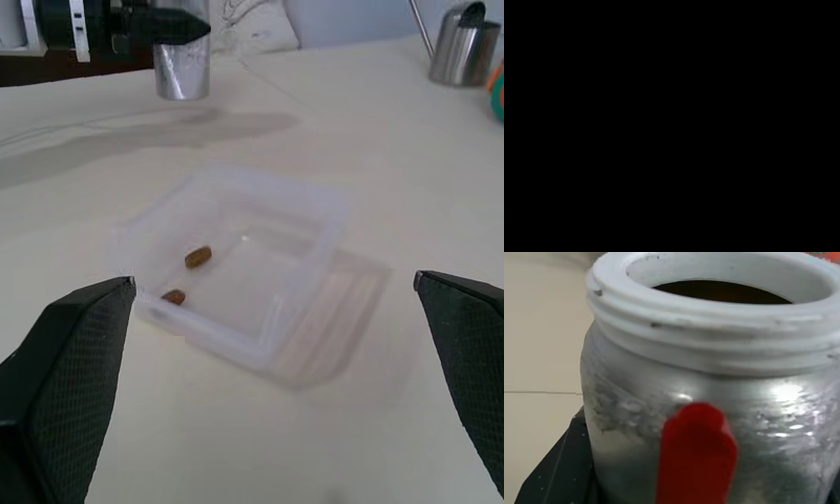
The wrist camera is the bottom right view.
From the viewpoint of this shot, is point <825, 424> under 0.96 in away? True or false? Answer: false
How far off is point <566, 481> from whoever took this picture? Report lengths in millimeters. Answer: 62 mm
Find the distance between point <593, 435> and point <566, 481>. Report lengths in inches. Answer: 0.4 in
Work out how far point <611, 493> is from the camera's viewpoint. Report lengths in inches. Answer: 2.4 in
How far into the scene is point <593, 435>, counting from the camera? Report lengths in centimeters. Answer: 6.0 cm
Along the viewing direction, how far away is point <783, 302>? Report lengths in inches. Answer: 2.6 in
